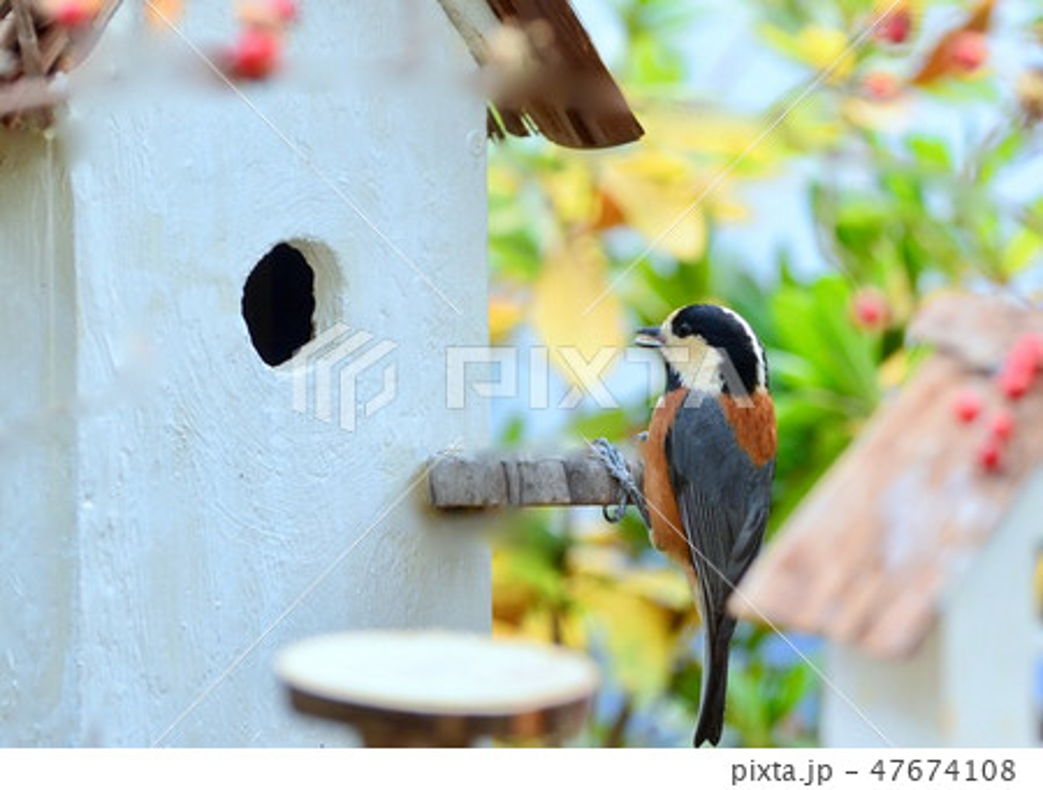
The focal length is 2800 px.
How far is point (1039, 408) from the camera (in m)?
0.643
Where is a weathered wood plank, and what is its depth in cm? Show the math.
Location: (522, 483)
Edges: (429, 483), (640, 478)
Apparent span = sqrt((640 - 429)^2 + (483 - 478)^2) = 211 px
Physical span: about 6.7 cm
Distance = focal length * physical span / apparent span = 2800 * 6.7 / 211 = 88.9 cm
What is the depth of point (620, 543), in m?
1.177
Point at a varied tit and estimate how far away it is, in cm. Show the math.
Location: (712, 471)
Edges: (708, 304), (712, 740)
Apparent span = sqrt((712 - 708)^2 + (740 - 304)^2) = 436 px
Physical span: about 15.0 cm
Distance = focal length * physical span / apparent span = 2800 * 15.0 / 436 = 96.3 cm
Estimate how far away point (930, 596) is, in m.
0.617
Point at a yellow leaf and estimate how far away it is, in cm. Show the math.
Location: (578, 306)
Edges: (571, 237), (580, 383)
Apparent span = sqrt((580 - 571)^2 + (383 - 237)^2) = 146 px
Physical span: about 5.0 cm
Distance = focal length * physical span / apparent span = 2800 * 5.0 / 146 = 95.9 cm
